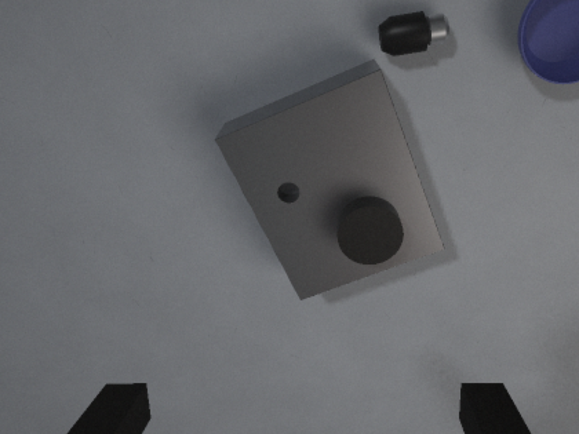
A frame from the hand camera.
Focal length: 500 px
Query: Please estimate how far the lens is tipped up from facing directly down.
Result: 26°
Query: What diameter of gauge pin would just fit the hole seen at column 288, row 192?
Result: 0.6 inches
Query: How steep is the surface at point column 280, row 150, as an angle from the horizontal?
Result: 0°
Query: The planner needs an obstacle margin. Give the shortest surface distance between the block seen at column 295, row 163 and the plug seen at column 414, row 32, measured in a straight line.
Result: 0.3 inches
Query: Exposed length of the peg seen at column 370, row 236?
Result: 0.6 inches
